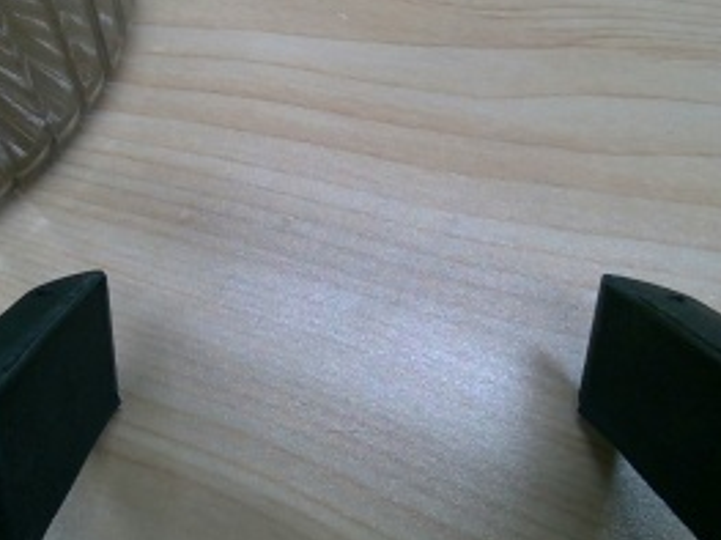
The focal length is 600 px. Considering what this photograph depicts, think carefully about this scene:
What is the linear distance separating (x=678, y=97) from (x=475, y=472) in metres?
0.10

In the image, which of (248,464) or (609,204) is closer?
(248,464)

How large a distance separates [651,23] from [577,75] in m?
0.03

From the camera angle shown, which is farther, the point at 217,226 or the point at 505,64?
the point at 505,64

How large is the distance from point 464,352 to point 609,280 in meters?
0.03

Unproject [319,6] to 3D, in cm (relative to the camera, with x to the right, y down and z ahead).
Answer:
(-1.1, -6.6, 14.9)

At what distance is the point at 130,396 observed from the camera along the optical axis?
0.10 metres

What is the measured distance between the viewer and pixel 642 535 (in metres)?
0.10

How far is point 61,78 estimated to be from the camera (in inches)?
4.52

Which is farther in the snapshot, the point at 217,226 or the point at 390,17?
the point at 390,17

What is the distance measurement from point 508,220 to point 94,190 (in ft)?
0.28

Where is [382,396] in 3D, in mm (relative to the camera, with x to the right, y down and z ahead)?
(3, 21, 102)

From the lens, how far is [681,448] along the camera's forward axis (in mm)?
75

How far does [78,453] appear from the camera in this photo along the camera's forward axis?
7.4 centimetres

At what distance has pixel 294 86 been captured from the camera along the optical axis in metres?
0.14

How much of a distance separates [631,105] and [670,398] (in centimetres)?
8.7

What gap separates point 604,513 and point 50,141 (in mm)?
123

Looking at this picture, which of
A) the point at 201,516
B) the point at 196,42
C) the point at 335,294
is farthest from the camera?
the point at 196,42

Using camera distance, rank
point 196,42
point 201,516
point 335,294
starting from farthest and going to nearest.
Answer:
1. point 196,42
2. point 335,294
3. point 201,516

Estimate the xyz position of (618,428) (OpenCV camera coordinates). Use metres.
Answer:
(0.035, 0.022, 0.086)

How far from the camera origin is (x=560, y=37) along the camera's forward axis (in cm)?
15.0

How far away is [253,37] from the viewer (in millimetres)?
142

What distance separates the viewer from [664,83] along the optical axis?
0.14m
